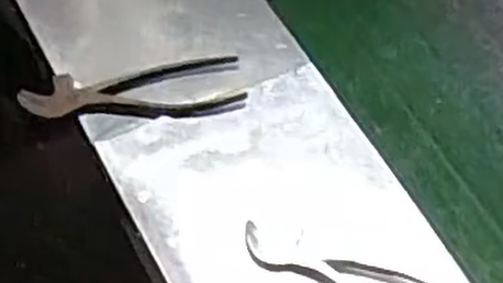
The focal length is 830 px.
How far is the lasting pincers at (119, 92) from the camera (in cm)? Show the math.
Edge pixels: (17, 96), (238, 67)
Real size ≈ 20.0 cm
Size in pixels = √((238 − 17)² + (96 − 67)²) = 223 px
Distance = focal length × real size / size in pixels = 830 × 20.0 / 223 = 74.4 cm
